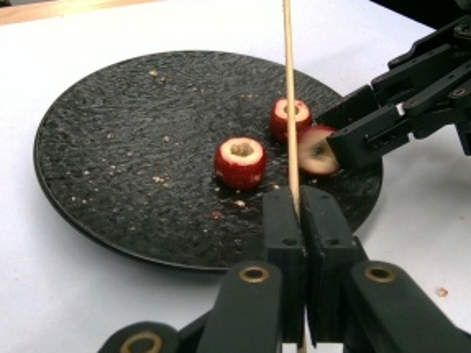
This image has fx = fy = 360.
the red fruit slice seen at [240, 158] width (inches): 1.1
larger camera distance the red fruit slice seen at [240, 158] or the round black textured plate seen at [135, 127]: round black textured plate
